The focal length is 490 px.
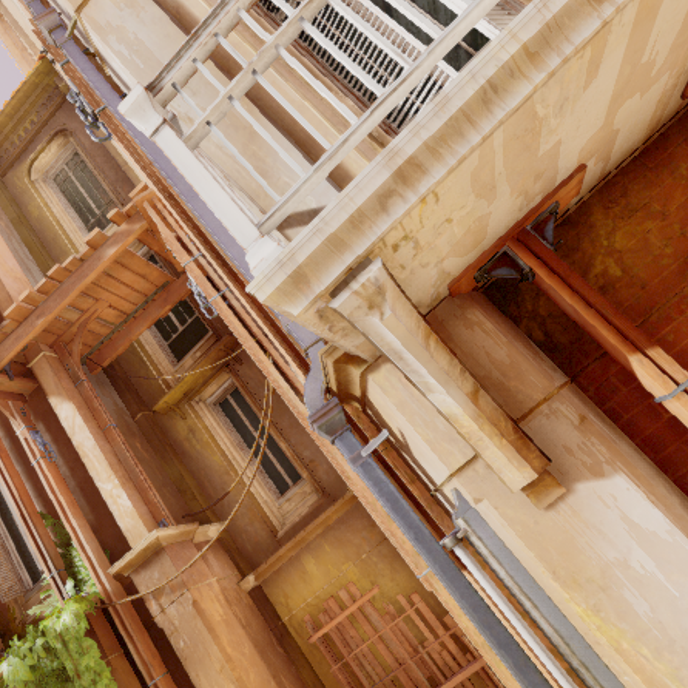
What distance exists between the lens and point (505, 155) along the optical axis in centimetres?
188

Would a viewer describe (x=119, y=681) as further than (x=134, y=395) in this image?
No

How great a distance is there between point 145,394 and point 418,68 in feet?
30.8

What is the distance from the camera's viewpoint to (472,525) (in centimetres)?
249

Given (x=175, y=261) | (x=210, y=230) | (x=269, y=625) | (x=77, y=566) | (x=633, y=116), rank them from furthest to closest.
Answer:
(x=175, y=261) → (x=269, y=625) → (x=77, y=566) → (x=210, y=230) → (x=633, y=116)

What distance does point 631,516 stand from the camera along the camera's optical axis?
7.36 ft

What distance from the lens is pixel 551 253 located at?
2.47 metres

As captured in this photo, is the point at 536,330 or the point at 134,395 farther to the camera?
the point at 134,395

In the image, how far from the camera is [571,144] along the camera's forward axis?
2207 millimetres

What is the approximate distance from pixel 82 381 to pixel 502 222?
8008mm

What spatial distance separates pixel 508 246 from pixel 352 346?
94 centimetres

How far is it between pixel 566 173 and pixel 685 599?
6.51ft

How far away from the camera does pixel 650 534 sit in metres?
2.20

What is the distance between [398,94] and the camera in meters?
1.85

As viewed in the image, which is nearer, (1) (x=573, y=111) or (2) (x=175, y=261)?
(1) (x=573, y=111)

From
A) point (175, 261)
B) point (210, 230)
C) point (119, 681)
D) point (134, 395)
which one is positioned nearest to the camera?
point (210, 230)

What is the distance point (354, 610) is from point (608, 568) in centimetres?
614

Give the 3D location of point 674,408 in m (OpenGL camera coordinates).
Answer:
(1.48, -0.30, -2.25)

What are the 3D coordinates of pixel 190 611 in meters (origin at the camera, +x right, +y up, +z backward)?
(-2.14, -3.74, -6.48)

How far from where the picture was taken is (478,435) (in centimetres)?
233

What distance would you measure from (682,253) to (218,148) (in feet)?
9.71

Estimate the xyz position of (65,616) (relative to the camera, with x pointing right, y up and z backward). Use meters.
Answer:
(-3.96, -3.87, -6.52)

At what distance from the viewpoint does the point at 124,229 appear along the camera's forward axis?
306 inches
